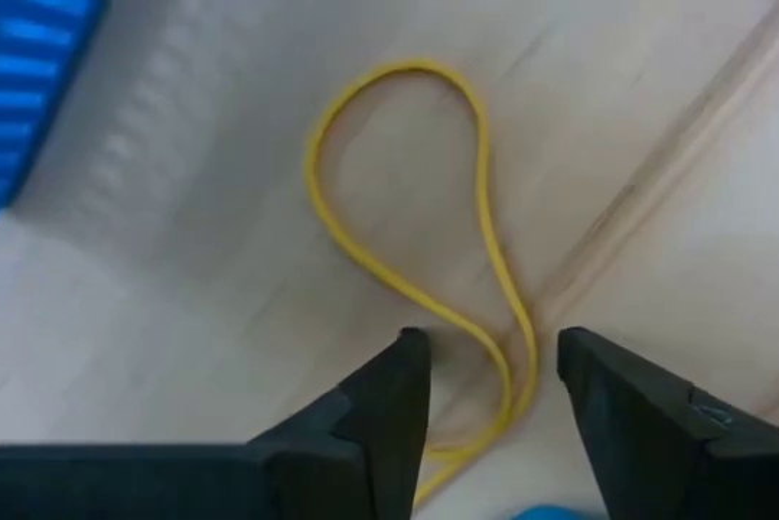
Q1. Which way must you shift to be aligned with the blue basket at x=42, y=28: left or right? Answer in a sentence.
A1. It's left for the blue basket at x=42, y=28.

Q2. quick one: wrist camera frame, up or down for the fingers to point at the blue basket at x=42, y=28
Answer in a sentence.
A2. Nudge it up.

